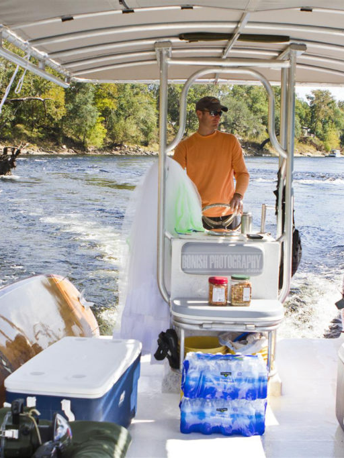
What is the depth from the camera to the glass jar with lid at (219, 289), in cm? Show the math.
Edges: (218, 276), (218, 305)
Actual size parallel to the image plane ≈ 14.4 cm
Size in the image = 305 - 276 = 29 px
Focal length ≈ 530 px
Depth = focal length · actual size / size in the image = 530 · 14.4 / 29 = 263.2 cm
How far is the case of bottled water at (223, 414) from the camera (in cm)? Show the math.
Edges: (180, 416), (265, 418)
Actual size parallel to the image plane ≈ 37.0 cm
Size in the image = √((265 - 180)² + (418 - 416)²) = 85 px
Depth = focal length · actual size / size in the image = 530 · 37.0 / 85 = 230.7 cm
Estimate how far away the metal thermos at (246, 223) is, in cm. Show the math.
Edges: (247, 212), (245, 234)
Actual size parallel to the image plane ≈ 12.3 cm
Size in the image = √((247 - 245)² + (234 - 212)²) = 22 px
Depth = focal length · actual size / size in the image = 530 · 12.3 / 22 = 296.3 cm
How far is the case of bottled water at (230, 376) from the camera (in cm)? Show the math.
Edges: (181, 375), (267, 377)
Actual size parallel to the image plane ≈ 37.4 cm
Size in the image = √((267 - 181)² + (377 - 375)²) = 86 px
Depth = focal length · actual size / size in the image = 530 · 37.4 / 86 = 230.5 cm
